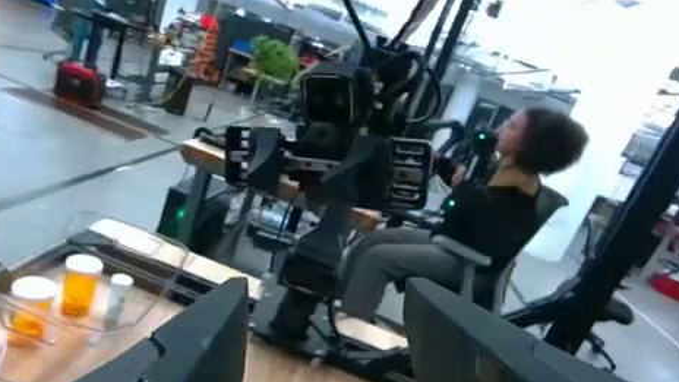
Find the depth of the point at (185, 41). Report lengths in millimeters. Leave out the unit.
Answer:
5154
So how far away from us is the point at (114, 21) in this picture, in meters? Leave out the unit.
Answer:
5.091
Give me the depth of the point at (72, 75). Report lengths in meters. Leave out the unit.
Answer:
4.765
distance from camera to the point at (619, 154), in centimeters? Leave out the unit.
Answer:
474.5
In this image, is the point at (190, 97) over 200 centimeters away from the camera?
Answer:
yes
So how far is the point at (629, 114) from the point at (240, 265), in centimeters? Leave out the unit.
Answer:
399.5
